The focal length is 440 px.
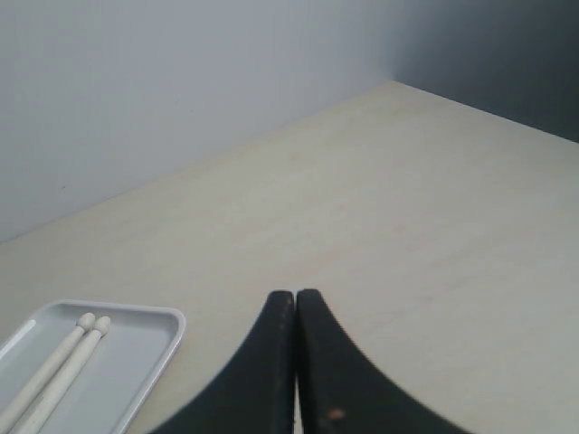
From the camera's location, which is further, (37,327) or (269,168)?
(269,168)

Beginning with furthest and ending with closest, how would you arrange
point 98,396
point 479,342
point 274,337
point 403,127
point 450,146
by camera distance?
1. point 403,127
2. point 450,146
3. point 98,396
4. point 479,342
5. point 274,337

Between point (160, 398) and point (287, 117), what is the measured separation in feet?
1.53

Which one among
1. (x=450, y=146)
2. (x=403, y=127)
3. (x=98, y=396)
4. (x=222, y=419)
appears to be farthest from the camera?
(x=403, y=127)

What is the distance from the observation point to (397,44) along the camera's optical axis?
2.341ft

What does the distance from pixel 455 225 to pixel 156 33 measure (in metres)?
0.43

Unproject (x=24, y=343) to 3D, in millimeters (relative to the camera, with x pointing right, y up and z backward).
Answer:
(-253, -139, -434)

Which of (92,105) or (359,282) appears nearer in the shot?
(359,282)

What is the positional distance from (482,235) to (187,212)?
350mm

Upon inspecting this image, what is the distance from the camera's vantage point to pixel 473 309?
343 millimetres

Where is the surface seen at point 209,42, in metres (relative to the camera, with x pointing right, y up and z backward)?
(-0.106, 0.210, -0.605)

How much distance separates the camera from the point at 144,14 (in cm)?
56.0

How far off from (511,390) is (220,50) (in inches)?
20.48

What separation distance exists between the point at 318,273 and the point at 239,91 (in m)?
0.34

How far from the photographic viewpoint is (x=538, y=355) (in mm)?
300

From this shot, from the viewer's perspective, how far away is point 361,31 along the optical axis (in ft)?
2.23

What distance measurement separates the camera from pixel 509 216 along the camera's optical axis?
0.42 metres

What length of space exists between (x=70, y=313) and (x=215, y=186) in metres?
0.24

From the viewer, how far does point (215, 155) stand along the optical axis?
0.69 meters

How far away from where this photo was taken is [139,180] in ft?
2.19

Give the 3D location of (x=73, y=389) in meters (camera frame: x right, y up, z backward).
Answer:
(-0.178, -0.159, -0.374)

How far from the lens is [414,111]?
0.65 m

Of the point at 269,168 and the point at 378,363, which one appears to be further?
the point at 269,168
